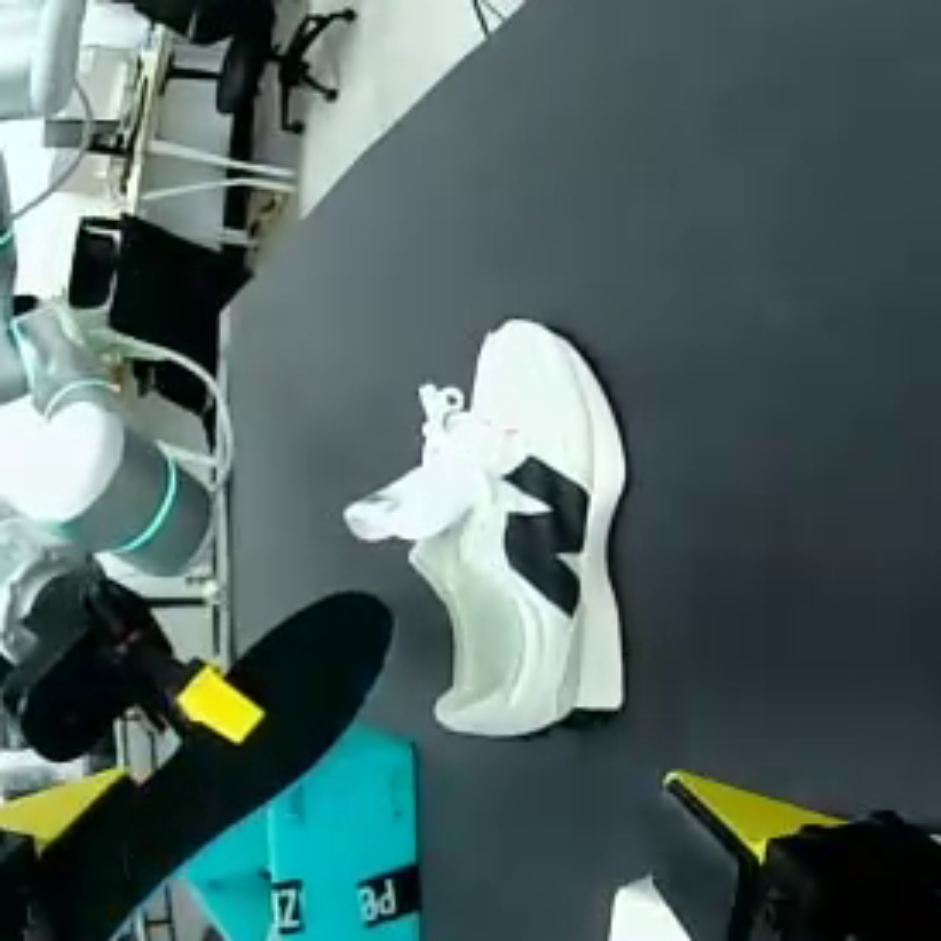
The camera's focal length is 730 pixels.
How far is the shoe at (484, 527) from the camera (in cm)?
48.9
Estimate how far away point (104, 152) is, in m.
3.108
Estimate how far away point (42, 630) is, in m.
0.408
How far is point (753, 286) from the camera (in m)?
0.382
